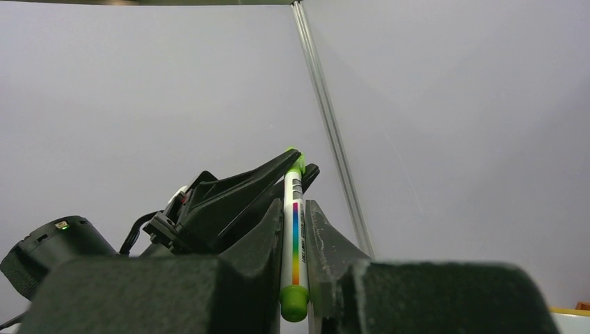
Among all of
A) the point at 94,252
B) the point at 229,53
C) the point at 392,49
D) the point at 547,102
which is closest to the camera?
the point at 94,252

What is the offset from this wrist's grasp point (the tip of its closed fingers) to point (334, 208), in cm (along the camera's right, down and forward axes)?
(11.7, 10.2, 81.1)

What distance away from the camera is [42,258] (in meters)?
0.212

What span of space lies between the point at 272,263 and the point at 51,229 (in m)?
0.225

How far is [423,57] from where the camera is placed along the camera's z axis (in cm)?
70.6

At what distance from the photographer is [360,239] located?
1.004m

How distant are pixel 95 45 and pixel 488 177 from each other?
0.906 meters

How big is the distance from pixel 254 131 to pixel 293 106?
158 millimetres

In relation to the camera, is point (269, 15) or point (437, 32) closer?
point (437, 32)

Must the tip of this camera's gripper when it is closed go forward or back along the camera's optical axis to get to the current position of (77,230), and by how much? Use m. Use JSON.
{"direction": "forward", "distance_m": 0.079}

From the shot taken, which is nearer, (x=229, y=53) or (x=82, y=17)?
(x=82, y=17)

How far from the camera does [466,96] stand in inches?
25.96

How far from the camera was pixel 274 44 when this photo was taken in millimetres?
899

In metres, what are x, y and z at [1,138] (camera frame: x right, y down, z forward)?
(-0.526, -0.057, 0.528)

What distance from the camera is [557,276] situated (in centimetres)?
62.7

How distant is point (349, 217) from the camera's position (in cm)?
99.6

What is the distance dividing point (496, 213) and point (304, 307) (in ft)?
2.443

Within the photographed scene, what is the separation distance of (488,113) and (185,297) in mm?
750

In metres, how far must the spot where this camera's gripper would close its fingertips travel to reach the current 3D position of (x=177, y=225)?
0.080

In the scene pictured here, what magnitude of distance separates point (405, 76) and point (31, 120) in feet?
2.640

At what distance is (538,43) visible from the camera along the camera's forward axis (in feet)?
1.787

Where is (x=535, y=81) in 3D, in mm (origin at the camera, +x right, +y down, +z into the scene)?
(450, -170, 564)

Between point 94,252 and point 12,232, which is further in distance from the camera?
point 12,232

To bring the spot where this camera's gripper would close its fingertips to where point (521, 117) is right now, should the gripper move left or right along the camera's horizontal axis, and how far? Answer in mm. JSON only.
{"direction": "right", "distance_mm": 448}

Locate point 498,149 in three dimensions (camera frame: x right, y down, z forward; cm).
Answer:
(43.2, -4.4, 64.2)

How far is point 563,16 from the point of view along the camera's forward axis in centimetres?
51.3

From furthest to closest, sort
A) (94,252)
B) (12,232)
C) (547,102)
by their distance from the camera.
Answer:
(547,102), (12,232), (94,252)
